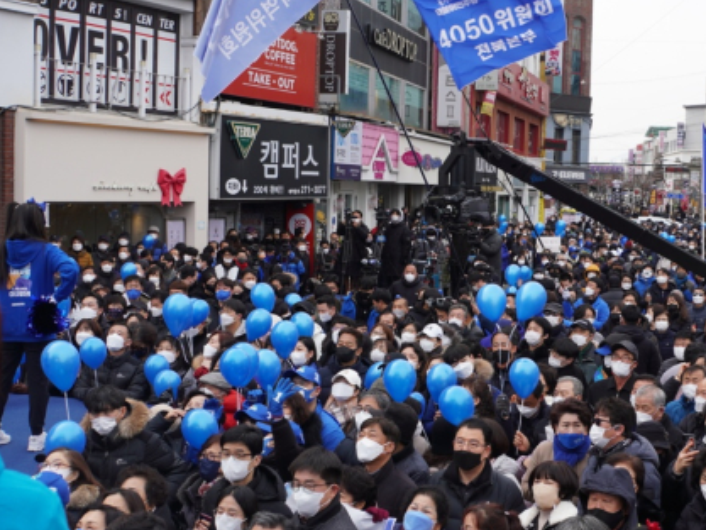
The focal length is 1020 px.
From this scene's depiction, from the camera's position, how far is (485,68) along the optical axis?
11.8 meters

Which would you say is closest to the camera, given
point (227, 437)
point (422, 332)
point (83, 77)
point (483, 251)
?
point (227, 437)

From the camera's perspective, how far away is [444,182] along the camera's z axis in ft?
29.0

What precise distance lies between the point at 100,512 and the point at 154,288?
28.7ft

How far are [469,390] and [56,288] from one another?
10.3 feet

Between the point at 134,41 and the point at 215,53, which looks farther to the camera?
the point at 134,41

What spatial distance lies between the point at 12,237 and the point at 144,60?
45.0ft

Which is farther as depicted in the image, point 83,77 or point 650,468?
point 83,77

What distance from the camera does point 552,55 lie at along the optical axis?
69.7 metres

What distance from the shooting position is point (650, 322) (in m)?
12.2

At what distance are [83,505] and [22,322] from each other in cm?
262

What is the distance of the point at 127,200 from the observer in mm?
19851

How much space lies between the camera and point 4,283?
284 inches

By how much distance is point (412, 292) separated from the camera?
13.9 metres

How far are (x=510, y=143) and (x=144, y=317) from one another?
147 feet

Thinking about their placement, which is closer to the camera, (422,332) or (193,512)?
(193,512)

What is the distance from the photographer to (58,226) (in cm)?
1947

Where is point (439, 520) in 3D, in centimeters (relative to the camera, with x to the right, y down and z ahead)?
(44, 129, 512)

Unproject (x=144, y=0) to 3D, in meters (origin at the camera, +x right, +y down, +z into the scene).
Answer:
(-4.04, -5.14, 20.02)

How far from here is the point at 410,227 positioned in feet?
54.9

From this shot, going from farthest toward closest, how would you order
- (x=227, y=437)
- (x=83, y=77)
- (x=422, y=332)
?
(x=83, y=77), (x=422, y=332), (x=227, y=437)

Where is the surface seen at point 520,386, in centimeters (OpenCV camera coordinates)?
(128, 93, 771)

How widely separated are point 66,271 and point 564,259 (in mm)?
14249
